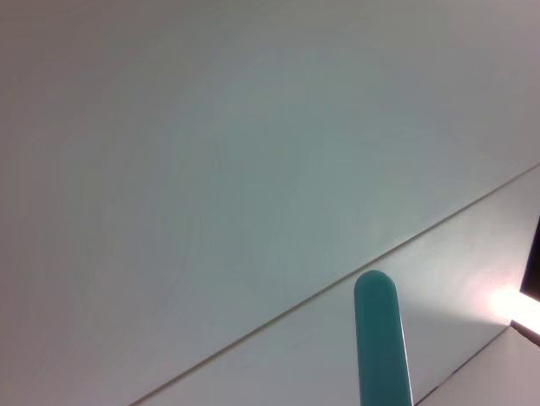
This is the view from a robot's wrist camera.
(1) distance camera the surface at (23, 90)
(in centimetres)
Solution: 34.6
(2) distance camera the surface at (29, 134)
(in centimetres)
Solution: 35.8
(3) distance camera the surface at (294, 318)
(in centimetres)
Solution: 60.7
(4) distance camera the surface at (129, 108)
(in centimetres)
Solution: 39.1
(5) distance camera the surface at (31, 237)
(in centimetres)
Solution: 38.4
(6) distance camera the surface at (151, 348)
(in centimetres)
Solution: 49.2
